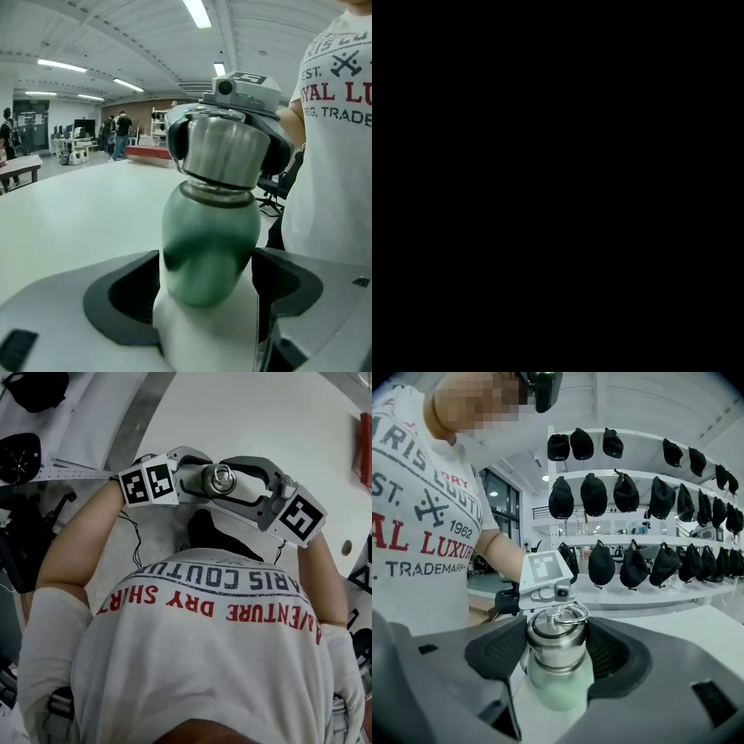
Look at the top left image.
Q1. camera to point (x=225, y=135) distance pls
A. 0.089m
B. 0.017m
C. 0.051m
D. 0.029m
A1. C

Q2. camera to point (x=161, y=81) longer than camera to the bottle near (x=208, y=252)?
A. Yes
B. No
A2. A

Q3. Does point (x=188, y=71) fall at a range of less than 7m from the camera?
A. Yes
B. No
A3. A

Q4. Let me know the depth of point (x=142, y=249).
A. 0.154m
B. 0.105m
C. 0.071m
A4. A

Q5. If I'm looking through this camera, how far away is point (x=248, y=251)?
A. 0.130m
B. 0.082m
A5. B

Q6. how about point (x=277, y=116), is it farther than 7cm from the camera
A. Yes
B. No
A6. A

